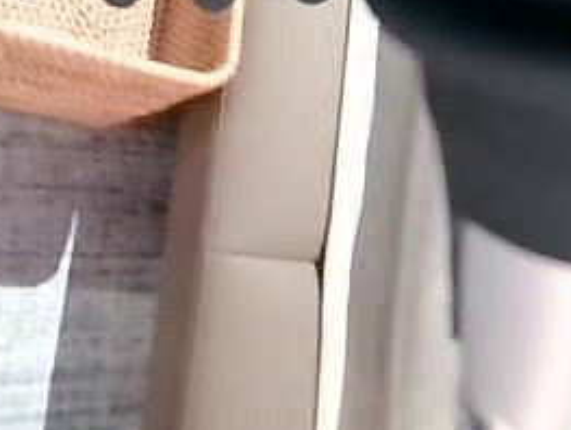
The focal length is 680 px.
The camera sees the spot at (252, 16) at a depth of 47.8 centimetres.
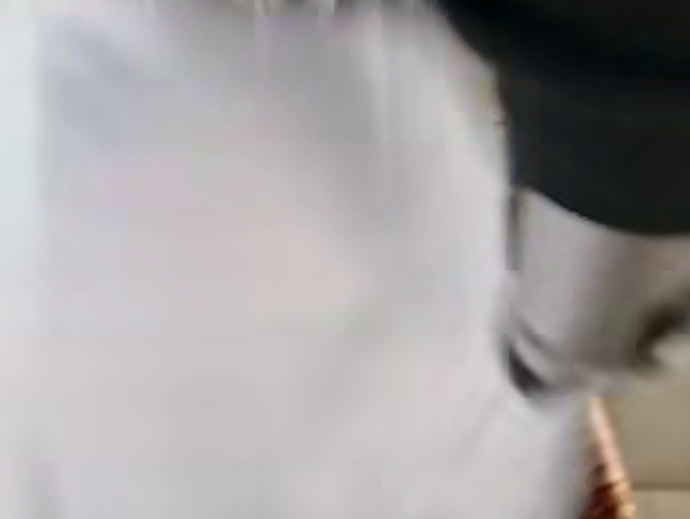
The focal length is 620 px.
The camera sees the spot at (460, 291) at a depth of 17.2 centimetres.
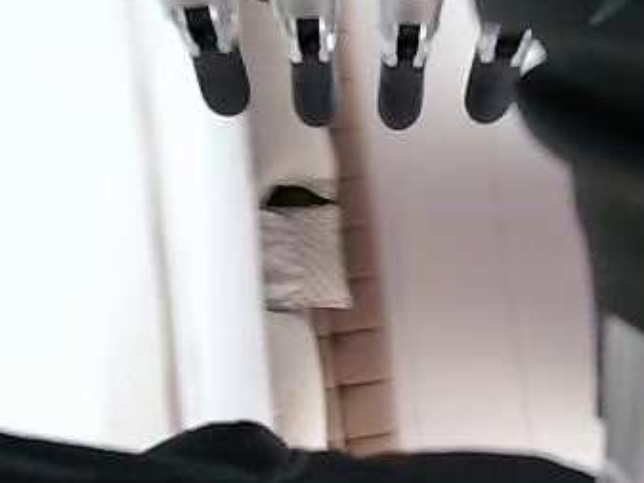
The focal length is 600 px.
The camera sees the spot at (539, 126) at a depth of 6.1 centimetres.
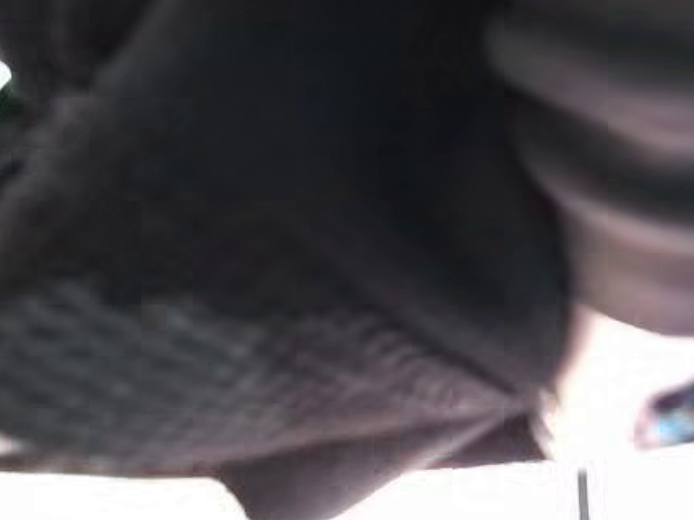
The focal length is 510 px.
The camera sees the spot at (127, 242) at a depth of 4.9 centimetres.
